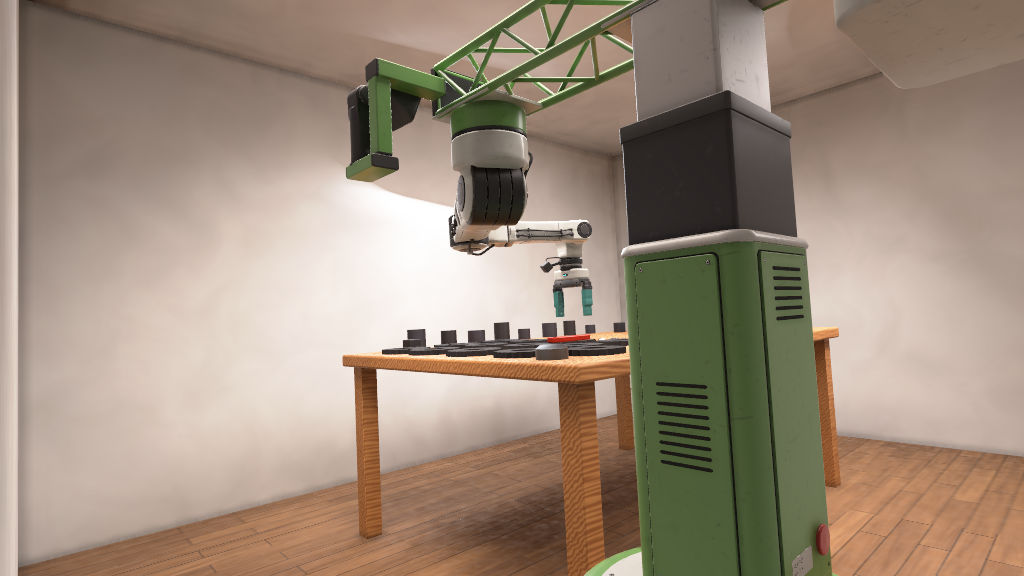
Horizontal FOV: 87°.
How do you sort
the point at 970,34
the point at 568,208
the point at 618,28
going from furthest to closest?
the point at 568,208 > the point at 618,28 > the point at 970,34

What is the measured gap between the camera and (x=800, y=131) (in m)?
3.64

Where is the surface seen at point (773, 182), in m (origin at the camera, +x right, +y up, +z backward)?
(0.310, 0.125, -0.637)

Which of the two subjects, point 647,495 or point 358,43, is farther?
point 358,43

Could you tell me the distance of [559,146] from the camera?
4346mm

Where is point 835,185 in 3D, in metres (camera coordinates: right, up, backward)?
(2.092, 0.663, -3.481)

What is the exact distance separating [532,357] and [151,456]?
6.240 ft

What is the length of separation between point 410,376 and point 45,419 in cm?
167.4

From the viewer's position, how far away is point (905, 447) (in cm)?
311.1

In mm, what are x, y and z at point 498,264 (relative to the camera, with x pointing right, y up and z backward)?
(-96, 166, -3811)

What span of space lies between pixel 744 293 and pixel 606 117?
3.53 metres

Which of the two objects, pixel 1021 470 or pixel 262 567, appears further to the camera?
pixel 1021 470

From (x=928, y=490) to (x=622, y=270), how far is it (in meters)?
2.70

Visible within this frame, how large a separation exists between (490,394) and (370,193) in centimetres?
154.0

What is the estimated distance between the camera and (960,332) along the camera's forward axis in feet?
9.90

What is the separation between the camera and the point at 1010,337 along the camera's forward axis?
2.86 metres

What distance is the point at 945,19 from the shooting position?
1.538ft

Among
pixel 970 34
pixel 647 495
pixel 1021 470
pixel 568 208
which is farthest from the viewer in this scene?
pixel 568 208

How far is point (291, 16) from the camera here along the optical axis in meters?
2.40

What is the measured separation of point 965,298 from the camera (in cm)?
300.1

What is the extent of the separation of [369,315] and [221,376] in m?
0.82

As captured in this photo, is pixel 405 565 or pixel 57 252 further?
pixel 57 252

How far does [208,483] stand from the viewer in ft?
8.22
